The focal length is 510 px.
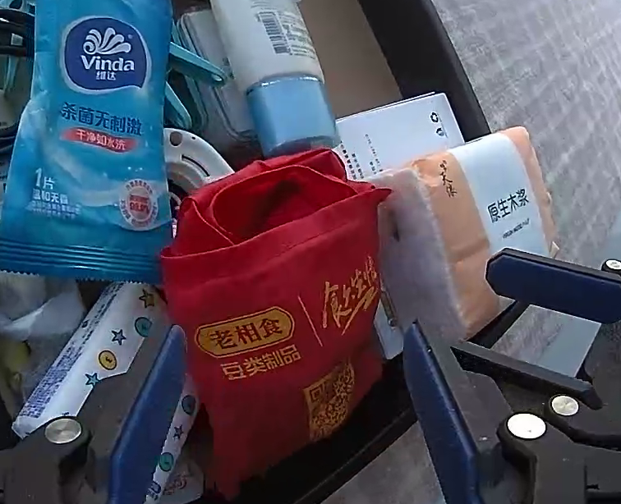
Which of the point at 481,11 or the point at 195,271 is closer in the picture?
the point at 195,271

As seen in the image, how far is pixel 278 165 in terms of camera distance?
0.530 feet

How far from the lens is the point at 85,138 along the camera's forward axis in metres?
0.135

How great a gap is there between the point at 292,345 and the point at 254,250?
0.033 metres

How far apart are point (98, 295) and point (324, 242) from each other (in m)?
0.078

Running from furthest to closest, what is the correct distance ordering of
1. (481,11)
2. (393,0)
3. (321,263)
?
1. (481,11)
2. (393,0)
3. (321,263)

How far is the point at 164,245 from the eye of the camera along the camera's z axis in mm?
152

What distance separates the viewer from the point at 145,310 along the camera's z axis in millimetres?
148

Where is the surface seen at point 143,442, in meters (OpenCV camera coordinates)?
(-0.029, 0.034, 0.082)

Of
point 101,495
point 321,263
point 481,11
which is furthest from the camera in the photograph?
point 481,11

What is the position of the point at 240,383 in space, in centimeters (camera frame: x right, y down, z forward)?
(-2.1, 4.1, 15.1)

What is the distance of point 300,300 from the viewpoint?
152 millimetres

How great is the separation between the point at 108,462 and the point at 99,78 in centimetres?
11.4

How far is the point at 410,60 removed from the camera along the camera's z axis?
28.9 centimetres

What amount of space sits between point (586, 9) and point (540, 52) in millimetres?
219

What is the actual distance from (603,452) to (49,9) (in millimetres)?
175

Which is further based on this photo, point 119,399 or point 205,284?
point 205,284

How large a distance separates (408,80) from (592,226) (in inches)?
10.64

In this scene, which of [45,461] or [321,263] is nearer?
[45,461]

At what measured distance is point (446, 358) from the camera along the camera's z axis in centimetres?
9.7

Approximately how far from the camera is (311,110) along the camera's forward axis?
0.583 ft

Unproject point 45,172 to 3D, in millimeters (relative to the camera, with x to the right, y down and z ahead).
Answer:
(-74, -21, 127)

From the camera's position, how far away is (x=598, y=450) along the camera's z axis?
70 millimetres
